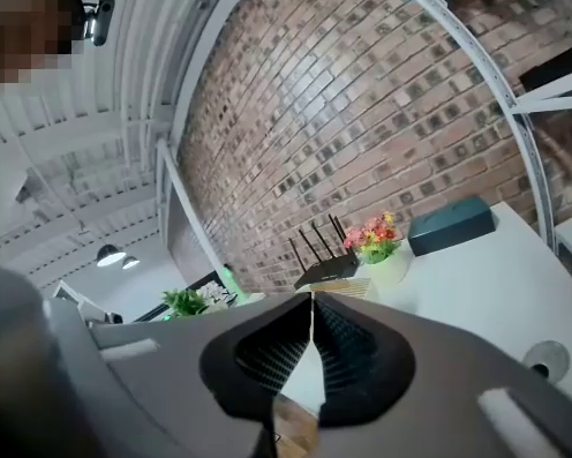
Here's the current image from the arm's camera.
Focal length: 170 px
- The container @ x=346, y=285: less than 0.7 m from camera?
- yes
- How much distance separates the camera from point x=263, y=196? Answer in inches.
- 40.3 in, roughly.
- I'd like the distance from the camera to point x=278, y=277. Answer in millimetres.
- That's 1288 mm.
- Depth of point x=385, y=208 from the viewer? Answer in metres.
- About 0.574 m from the camera.
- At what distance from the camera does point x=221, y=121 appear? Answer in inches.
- I'd say 40.1 in.
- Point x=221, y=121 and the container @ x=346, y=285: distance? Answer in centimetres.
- Around 120.6 cm, point to point.
